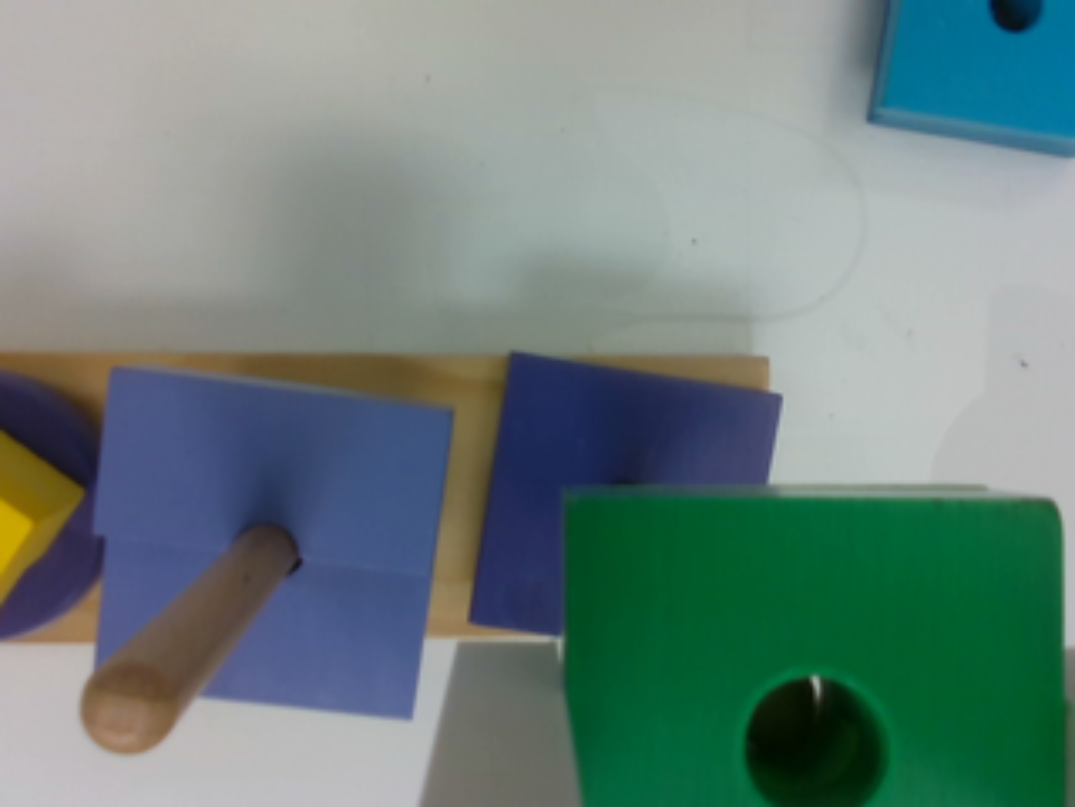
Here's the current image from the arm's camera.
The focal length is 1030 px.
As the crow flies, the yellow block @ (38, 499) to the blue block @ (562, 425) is 0.136 meters.
